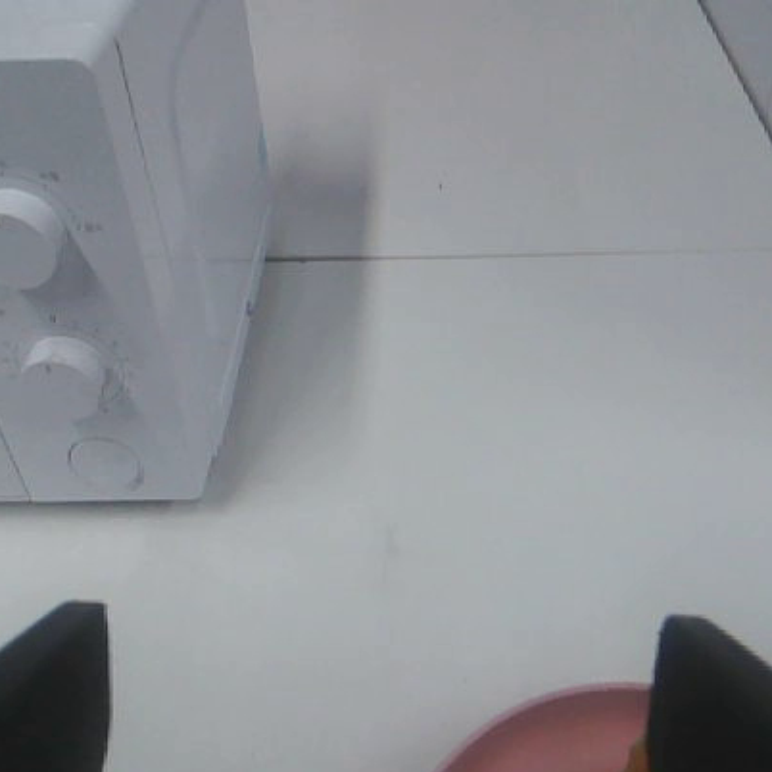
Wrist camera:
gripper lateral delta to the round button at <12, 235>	left 14.1 centimeters
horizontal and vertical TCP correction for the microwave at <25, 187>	left 13.7 centimeters, then up 2.5 centimeters
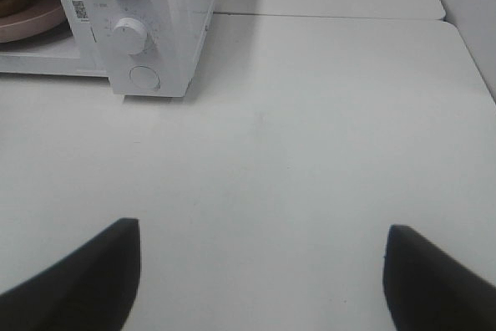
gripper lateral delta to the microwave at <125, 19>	left 14.5 centimeters
